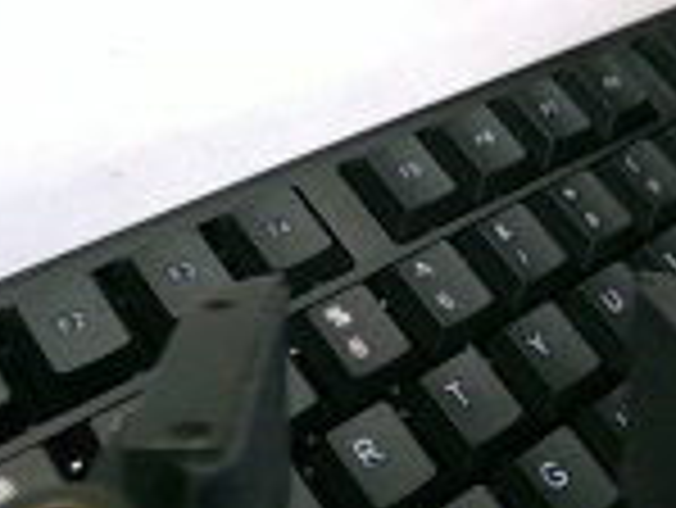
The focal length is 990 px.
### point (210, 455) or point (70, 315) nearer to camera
Point (210, 455).

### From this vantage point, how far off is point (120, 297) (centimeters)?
Around 15.7 cm.

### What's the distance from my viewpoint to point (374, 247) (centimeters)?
Around 17.3 cm.

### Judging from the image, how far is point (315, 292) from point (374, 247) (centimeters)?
Around 1.6 cm.

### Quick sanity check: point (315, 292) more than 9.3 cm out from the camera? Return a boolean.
True

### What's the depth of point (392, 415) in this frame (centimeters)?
Around 15.1 cm.

